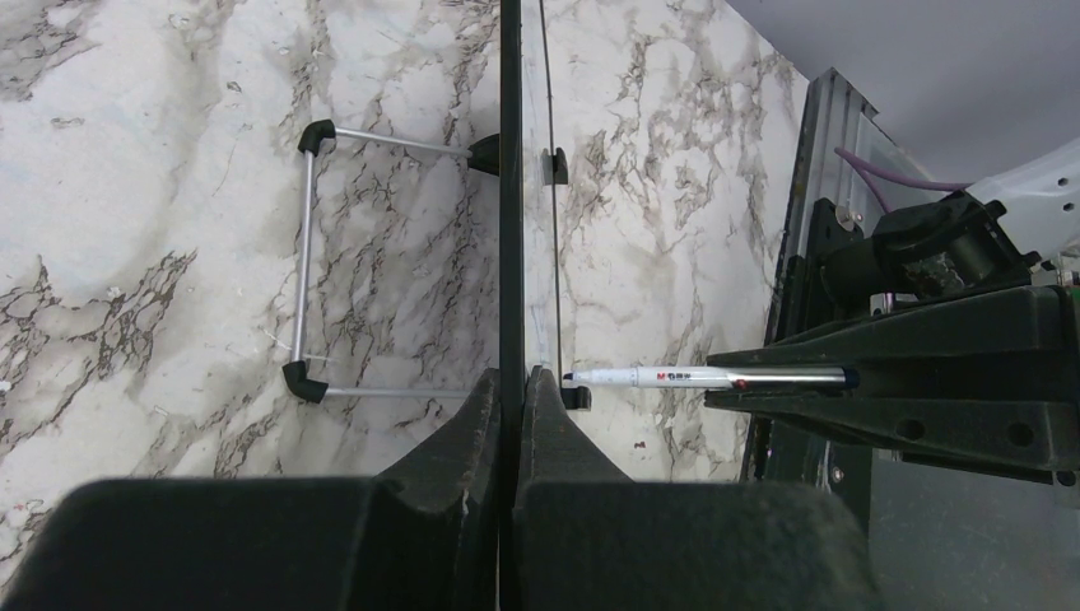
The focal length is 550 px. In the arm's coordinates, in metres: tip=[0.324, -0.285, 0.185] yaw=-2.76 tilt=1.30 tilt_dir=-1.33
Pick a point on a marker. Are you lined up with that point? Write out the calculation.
Marker: pixel (717, 378)
Going straight down, the gripper lands at: (380, 459)
Error right in the picture ≈ 0.117 m
Error up in the picture ≈ 0.026 m
Picture right, in the arm's axes = (cos(yaw), sin(yaw)) = (cos(-2.76), sin(-2.76)) = (-0.928, -0.372)
Picture up, in the arm's axes = (-sin(yaw), cos(yaw)) = (0.372, -0.928)
Move = error right × picture right + error up × picture up = 0.117 × (-0.928, -0.372) + 0.026 × (0.372, -0.928) = (-0.099, -0.068) m
Target = tip + move = (0.324, -0.285) + (-0.099, -0.068) = (0.225, -0.353) m
Distance to move = √((-0.099)² + (-0.068)²) = 0.120 m
Lined up (within 0.02 m)? 0.120 ≥ 0.02, so no
